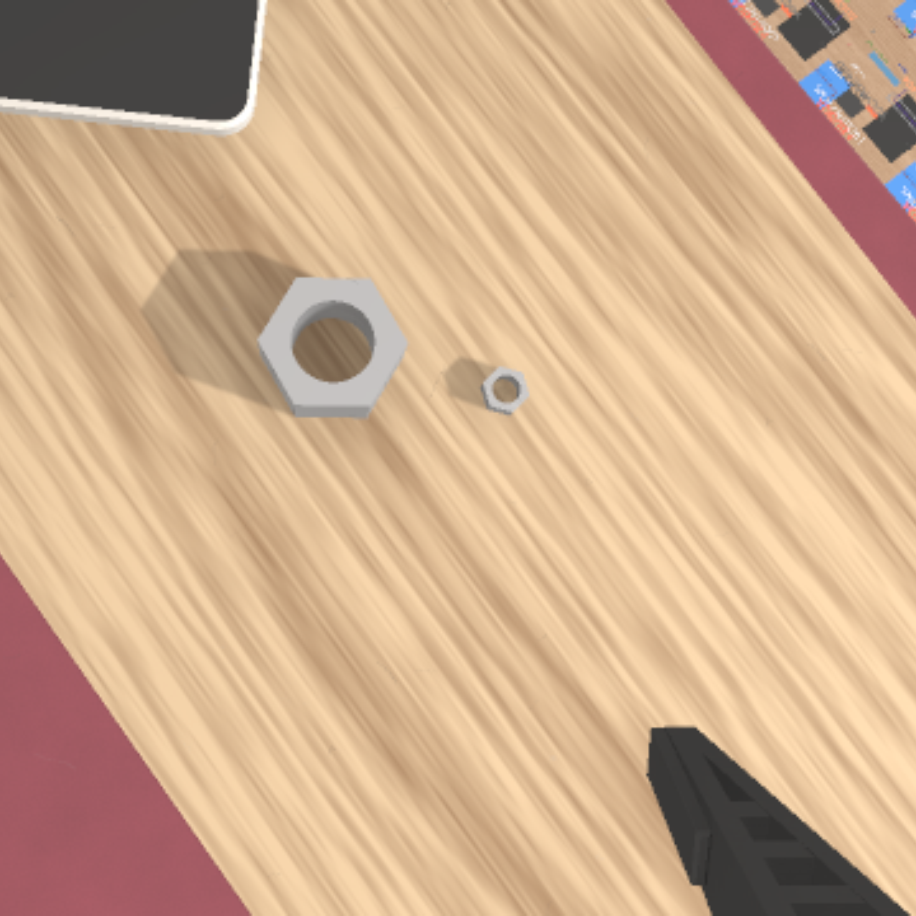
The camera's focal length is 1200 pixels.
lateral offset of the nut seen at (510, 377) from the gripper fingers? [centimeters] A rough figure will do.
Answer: That's 5 cm right.
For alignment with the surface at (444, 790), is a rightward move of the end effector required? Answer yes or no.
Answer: yes
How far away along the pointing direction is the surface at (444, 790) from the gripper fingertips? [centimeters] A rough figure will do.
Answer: Close to 20 cm.
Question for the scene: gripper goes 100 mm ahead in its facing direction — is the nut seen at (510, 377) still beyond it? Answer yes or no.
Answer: yes
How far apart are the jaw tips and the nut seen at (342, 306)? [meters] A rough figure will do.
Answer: It measures 0.25 m.
